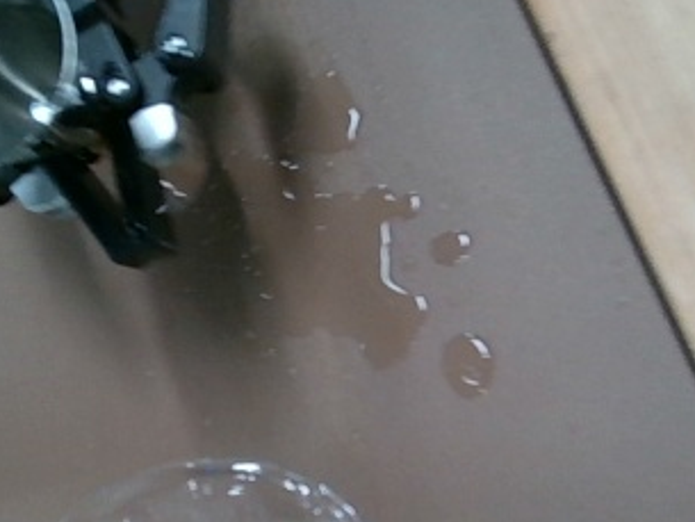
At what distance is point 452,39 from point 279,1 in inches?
2.76

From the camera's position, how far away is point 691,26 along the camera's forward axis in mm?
276

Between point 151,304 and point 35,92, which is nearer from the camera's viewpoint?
point 35,92

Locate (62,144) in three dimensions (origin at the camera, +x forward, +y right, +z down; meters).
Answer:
(0.215, -0.070, -0.028)

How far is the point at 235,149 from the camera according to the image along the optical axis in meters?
0.34

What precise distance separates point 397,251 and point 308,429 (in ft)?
0.23

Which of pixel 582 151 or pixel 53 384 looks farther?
pixel 53 384

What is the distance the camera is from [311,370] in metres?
0.32

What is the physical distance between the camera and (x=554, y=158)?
0.985ft

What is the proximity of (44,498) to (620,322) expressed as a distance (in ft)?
0.77

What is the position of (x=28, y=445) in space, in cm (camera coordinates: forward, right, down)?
(35.3, -13.3, 7.7)

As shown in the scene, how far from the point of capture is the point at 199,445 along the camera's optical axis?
327 millimetres

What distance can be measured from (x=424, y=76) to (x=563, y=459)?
0.457 feet

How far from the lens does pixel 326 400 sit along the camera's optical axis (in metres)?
0.31

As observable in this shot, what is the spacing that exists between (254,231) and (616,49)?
138 millimetres

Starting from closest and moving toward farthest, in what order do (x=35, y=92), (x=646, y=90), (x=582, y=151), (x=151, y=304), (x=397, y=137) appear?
1. (x=35, y=92)
2. (x=646, y=90)
3. (x=582, y=151)
4. (x=397, y=137)
5. (x=151, y=304)

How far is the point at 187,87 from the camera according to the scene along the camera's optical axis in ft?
0.74

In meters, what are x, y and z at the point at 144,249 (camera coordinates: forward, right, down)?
(0.234, -0.054, -0.003)

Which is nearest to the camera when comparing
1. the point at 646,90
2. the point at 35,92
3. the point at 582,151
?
the point at 35,92

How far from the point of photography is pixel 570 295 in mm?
292

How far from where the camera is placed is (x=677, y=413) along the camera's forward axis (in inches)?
10.84

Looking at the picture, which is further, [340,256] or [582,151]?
[340,256]

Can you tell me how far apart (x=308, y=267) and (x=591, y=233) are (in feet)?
0.32
